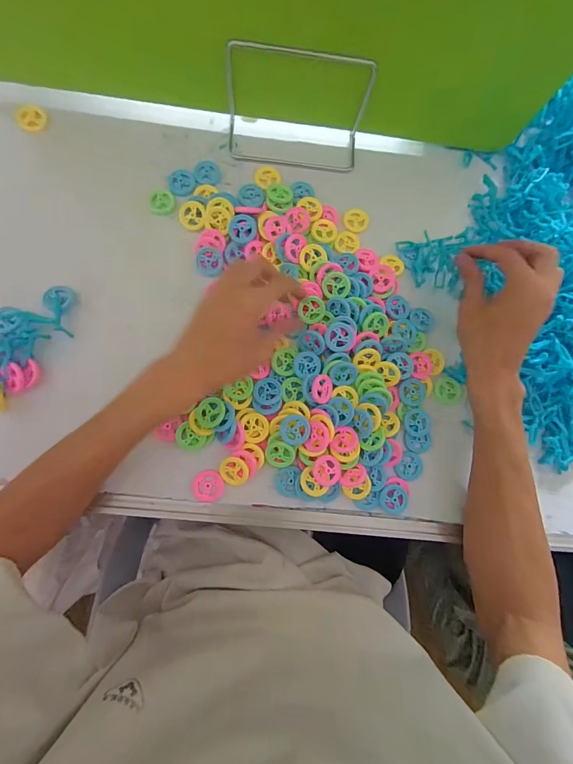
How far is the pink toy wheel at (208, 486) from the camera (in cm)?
33.4
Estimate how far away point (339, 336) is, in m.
0.34
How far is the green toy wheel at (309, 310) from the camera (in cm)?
36.2
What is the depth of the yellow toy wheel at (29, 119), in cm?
37.2
